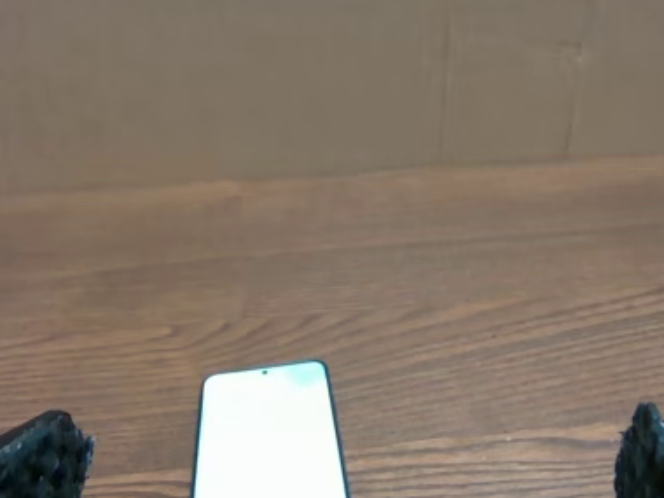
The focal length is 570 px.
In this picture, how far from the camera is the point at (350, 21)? 559 mm.
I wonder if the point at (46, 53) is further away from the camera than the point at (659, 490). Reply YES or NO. YES.
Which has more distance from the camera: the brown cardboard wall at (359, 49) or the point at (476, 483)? The brown cardboard wall at (359, 49).
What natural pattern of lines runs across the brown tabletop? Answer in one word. Grain
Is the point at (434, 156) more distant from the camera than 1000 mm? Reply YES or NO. NO.
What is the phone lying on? A brown wooden tabletop
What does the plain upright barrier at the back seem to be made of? Brown cardboard
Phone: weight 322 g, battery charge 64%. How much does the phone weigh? The phone weighs 322 g.
